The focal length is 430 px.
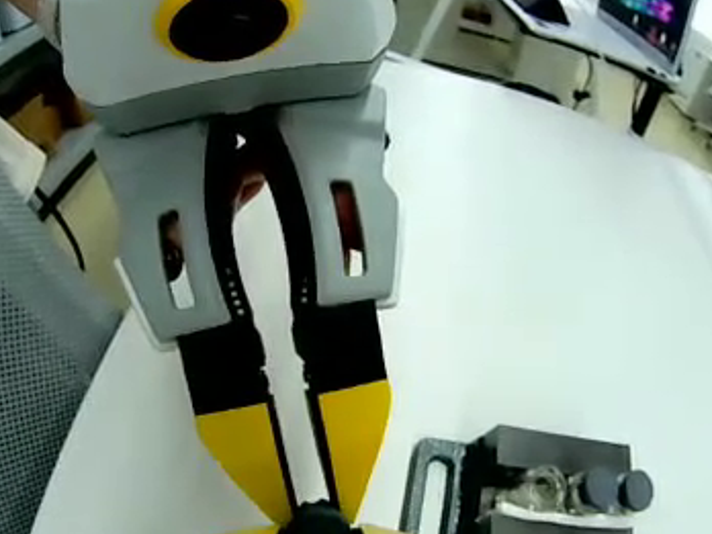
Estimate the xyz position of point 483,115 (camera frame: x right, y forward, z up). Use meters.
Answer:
(0.152, 0.473, 0.179)

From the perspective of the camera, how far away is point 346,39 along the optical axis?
0.090 metres

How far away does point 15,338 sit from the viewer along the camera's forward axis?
0.186m

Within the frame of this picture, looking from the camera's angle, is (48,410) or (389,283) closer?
(389,283)

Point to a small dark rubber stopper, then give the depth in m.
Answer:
[316, 530], 0.107 m

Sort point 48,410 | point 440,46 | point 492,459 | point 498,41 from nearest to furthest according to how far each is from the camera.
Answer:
point 492,459 < point 48,410 < point 440,46 < point 498,41

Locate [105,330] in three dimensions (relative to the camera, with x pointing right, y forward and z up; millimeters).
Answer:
(-157, 238, -37)

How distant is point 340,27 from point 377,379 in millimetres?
89

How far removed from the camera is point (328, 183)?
116mm

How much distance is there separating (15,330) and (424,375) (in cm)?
23.8

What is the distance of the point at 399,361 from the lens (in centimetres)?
24.3

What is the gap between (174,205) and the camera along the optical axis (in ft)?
0.354

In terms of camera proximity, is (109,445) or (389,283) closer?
(389,283)

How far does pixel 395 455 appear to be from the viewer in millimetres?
205

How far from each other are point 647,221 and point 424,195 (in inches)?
10.15

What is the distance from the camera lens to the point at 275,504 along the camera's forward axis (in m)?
0.109

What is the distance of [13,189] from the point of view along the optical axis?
182 millimetres

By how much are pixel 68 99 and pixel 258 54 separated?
188.0 centimetres
